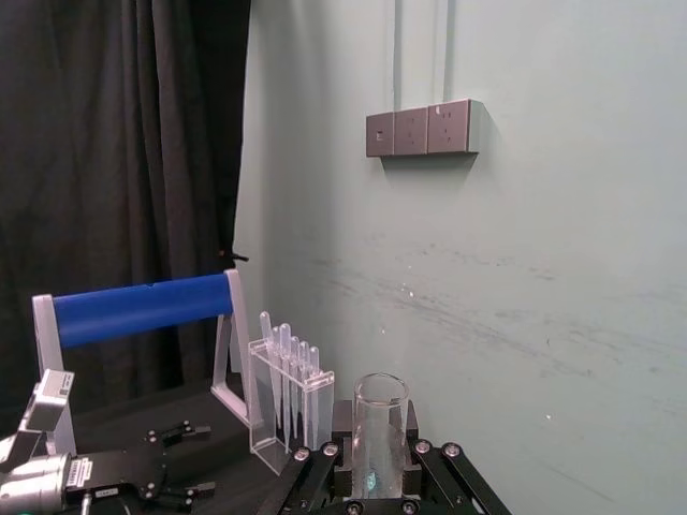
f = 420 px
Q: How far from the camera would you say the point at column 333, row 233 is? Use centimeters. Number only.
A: 110.8
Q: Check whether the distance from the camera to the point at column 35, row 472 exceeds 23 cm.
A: Yep.
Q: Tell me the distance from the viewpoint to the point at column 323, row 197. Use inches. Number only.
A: 44.3
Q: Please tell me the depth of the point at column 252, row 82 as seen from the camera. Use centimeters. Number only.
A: 135.5
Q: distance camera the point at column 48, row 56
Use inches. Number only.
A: 40.1
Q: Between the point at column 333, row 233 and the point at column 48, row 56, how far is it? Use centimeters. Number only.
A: 81.4
